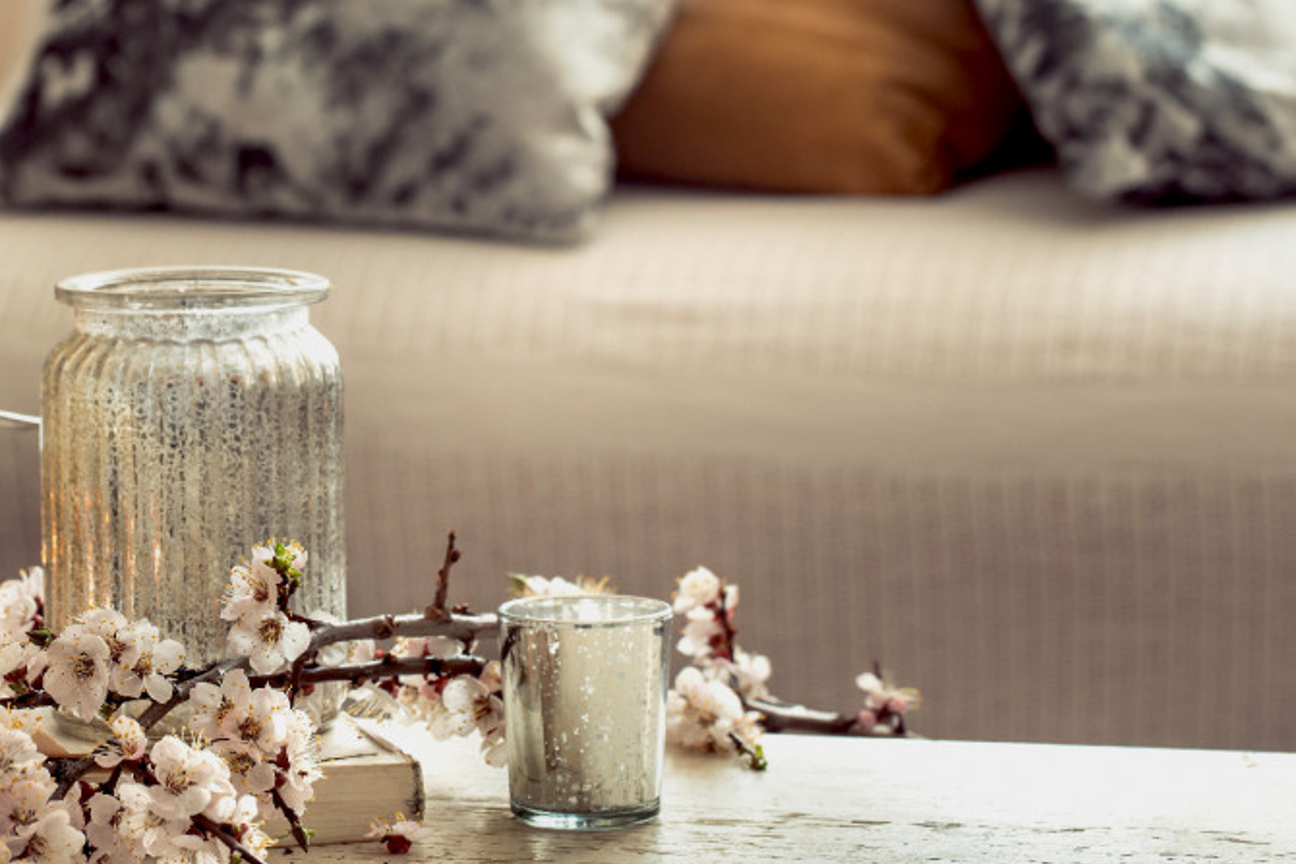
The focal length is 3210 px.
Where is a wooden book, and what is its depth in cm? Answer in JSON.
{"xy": [337, 789], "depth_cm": 119.9}
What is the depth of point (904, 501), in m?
1.666
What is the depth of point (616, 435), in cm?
171.6
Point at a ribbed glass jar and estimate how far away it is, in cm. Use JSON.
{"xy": [188, 445], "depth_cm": 121.4}
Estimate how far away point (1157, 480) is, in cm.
163.8
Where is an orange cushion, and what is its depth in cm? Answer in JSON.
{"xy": [819, 47], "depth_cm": 201.1}
